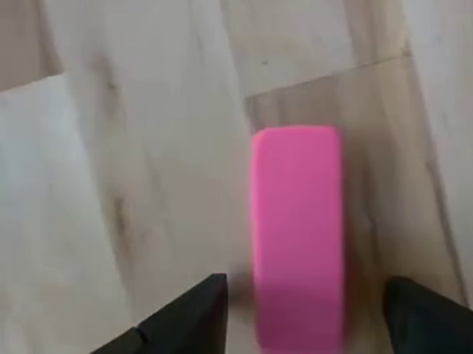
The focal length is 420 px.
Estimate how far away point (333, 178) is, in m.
0.096
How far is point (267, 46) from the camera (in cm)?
10.6
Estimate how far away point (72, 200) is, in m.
0.111
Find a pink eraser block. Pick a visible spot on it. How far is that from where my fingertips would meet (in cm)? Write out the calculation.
Where the fingertips would meet: pixel (311, 302), depth: about 11.0 cm
Pink eraser block: pixel (297, 152), depth: about 9.6 cm
Forward = object depth - fingertip depth = 9.6 - 11.0 = -1.4 cm
Right of the fingertips: about -0.4 cm
Down from the fingertips: about -3.7 cm
Total distance = sqrt(forward^2 + right^2 + down^2) = sqrt((-1.4)^2 + (-0.4)^2 + (-3.7)^2) = 4.0 cm
